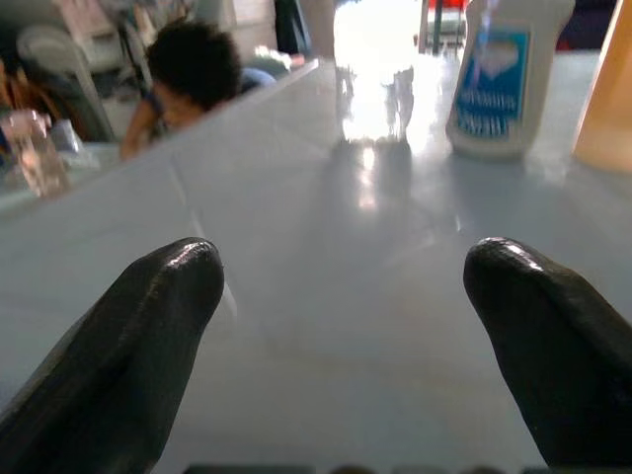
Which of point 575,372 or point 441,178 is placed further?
point 441,178

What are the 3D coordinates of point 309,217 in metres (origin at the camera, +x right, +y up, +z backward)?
(-0.005, 0.010, -0.207)

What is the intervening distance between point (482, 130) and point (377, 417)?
212 mm

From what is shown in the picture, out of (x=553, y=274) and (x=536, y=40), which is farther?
(x=536, y=40)

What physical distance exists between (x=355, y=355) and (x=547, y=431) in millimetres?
63

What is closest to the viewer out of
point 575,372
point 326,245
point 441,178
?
point 575,372

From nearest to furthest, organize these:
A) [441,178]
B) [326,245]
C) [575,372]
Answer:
[575,372] → [326,245] → [441,178]

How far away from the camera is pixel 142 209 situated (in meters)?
0.216

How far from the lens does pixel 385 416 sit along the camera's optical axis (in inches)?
4.22

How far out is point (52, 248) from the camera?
185 mm

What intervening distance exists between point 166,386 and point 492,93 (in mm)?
248

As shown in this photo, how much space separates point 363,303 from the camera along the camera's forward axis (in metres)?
0.151

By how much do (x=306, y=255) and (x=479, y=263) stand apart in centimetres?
9.3

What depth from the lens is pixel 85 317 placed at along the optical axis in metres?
0.064

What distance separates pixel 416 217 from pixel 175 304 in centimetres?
15.4

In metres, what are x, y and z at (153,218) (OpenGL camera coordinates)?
(-0.086, 0.010, -0.207)

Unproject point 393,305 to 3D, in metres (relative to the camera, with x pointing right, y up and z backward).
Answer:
(0.028, -0.025, -0.149)

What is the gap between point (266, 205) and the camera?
0.218 m

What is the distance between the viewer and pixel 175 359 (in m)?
0.075

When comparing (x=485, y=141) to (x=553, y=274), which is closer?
(x=553, y=274)

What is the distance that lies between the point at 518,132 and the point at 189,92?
829mm

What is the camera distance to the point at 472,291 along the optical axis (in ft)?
0.328

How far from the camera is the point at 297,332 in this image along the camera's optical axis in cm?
13.9
